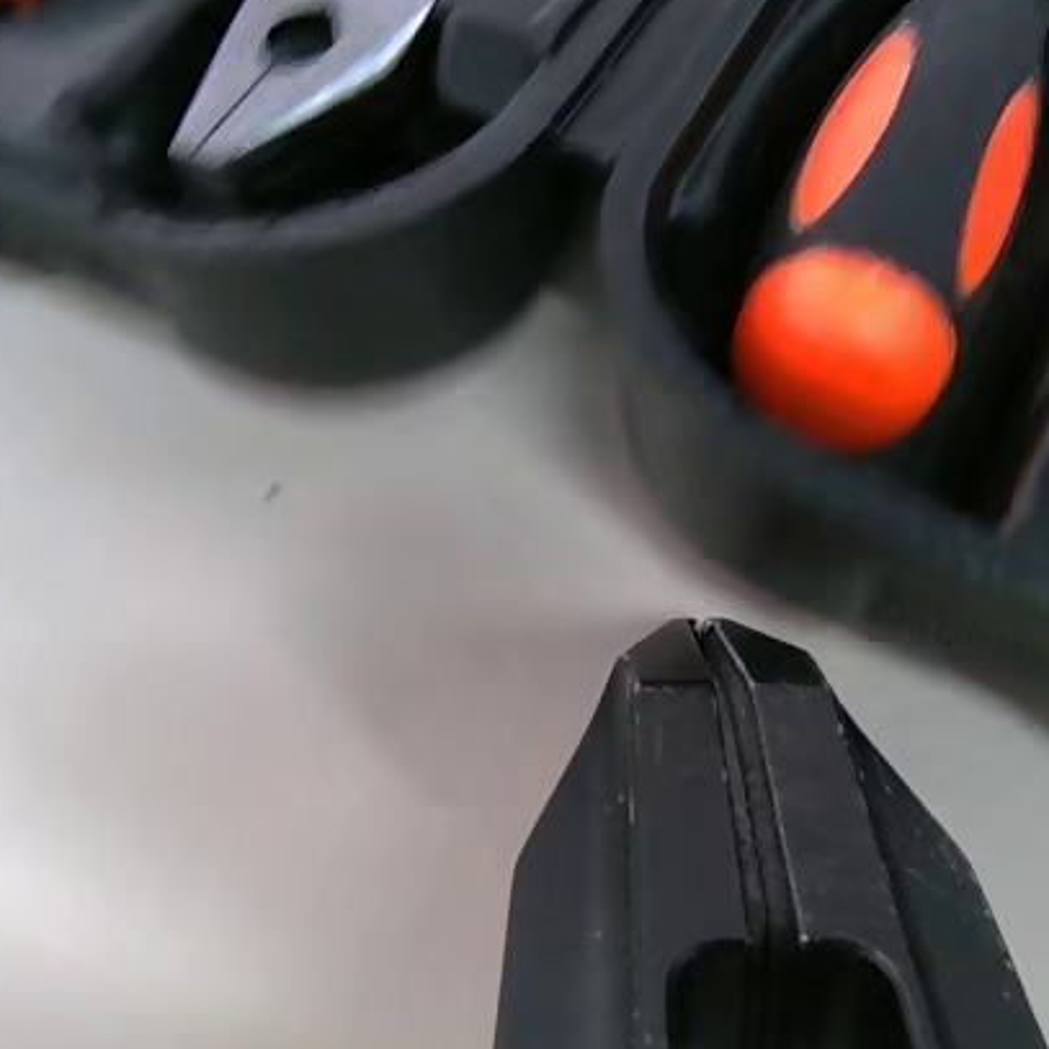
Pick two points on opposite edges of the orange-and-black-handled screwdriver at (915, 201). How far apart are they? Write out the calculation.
Actual size ≈ 2.1 cm
Edge pixels: (804, 155), (1006, 240)
Size in the image = √((1006 − 804)² + (240 − 155)²) = 219 px
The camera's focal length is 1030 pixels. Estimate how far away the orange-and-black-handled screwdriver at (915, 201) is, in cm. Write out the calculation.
Distance = focal length × actual size / size in the image = 1030 × 2.1 / 219 = 9.9 cm
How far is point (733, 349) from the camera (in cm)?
9.8
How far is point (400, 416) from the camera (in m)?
0.114
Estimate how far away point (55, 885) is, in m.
0.096
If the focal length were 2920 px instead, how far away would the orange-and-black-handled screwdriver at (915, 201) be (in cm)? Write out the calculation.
Distance = focal length × actual size / size in the image = 2920 × 2.1 / 219 = 28.0 cm
